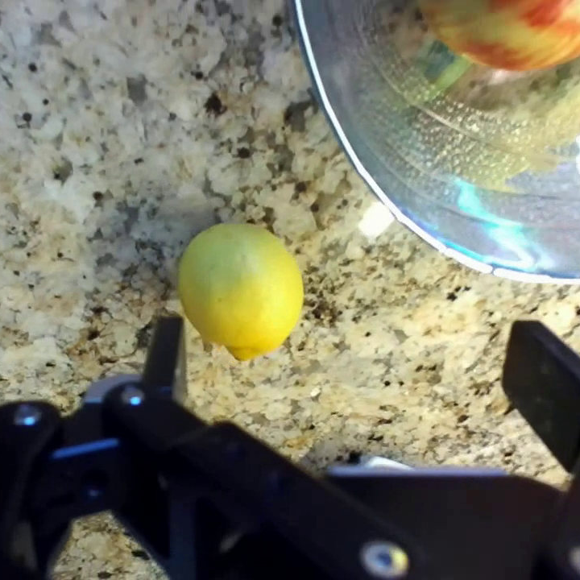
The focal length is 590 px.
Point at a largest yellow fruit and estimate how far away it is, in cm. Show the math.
Pixel: (239, 279)
Endpoints: (183, 253), (297, 321)
Apparent size = √((297 - 183)² + (321 - 253)²) = 133 px
True size ≈ 6.2 cm
Depth = focal length · true size / apparent size = 590 · 6.2 / 133 = 27.5 cm
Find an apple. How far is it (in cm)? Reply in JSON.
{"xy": [515, 35], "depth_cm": 20.9}
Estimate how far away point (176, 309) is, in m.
0.34
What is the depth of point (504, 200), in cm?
26.1
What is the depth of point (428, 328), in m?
0.39
